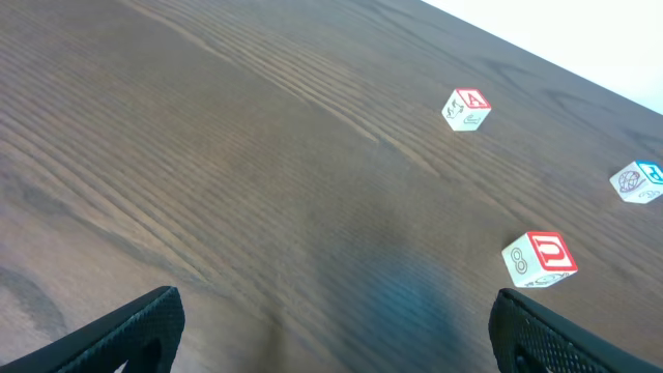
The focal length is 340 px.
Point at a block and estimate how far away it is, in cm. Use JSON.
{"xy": [537, 257], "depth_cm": 23.0}
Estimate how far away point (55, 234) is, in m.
0.19
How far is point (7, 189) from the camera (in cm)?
20.3
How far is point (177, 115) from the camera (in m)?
0.27
